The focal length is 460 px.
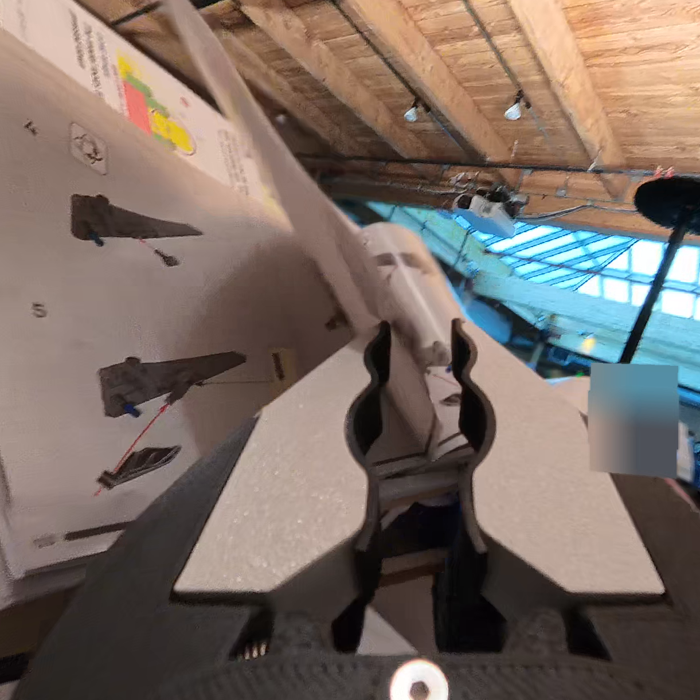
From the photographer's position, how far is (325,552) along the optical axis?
0.067 metres

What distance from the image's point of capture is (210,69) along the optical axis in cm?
13.4

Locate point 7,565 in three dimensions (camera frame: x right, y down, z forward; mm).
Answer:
(-88, 58, 136)

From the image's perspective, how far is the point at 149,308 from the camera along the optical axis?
0.206 meters

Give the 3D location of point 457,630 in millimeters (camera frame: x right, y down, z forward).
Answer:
(59, 152, 234)

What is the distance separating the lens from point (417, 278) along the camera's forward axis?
0.147m

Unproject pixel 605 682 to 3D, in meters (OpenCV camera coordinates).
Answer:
(0.028, 0.036, 0.044)

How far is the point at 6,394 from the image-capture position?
0.507 feet

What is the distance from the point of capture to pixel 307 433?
9.2 centimetres

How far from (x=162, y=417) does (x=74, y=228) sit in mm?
80

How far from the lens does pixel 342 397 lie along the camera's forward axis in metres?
0.100

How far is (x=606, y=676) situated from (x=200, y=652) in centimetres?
4.7

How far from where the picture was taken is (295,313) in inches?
10.78

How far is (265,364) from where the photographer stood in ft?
0.777
